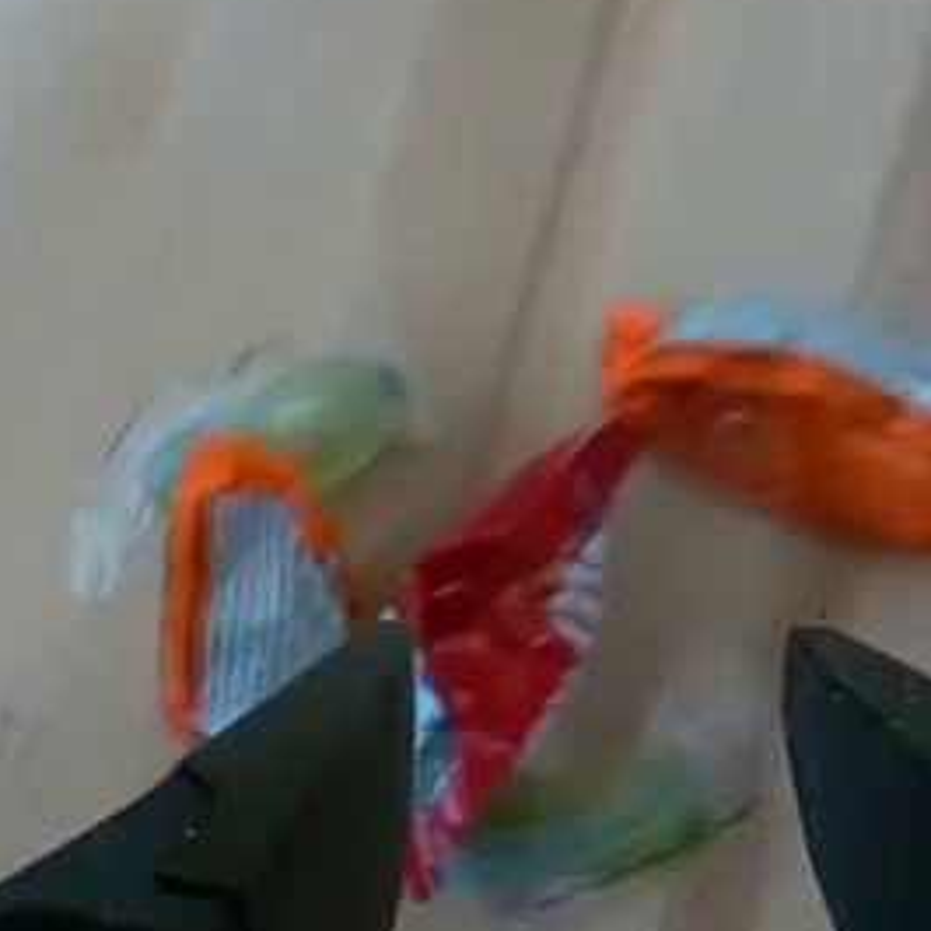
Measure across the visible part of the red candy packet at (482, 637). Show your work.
Physical size: about 2.8 cm
Edge pixels: (407, 589), (563, 689)
Size in pixels = sqrt((563 - 407)^2 + (689 - 589)^2) = 185 px
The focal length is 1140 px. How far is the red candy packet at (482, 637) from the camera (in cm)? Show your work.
Depth = focal length * physical size / size in pixels = 1140 * 2.8 / 185 = 17.3 cm
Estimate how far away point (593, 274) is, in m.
0.204
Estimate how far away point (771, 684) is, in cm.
20.1
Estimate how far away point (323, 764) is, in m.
0.075
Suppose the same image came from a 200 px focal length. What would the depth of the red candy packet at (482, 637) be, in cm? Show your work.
Depth = focal length * physical size / size in pixels = 200 * 2.8 / 185 = 3.0 cm
